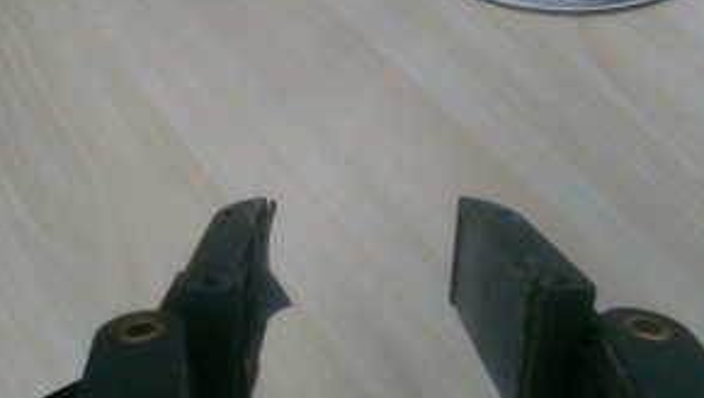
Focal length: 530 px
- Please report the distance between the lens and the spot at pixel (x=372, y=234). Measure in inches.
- Roughly 6.9 in.
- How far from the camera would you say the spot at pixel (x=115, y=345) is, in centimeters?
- Close to 6.4 cm.
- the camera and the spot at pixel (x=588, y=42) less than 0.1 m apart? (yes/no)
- No.
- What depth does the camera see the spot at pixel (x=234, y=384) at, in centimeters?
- It's about 7.3 cm away.
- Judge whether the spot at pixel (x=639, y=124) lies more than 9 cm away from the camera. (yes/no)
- Yes.
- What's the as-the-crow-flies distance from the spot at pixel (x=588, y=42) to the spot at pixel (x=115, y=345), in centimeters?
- roughly 19.6 cm
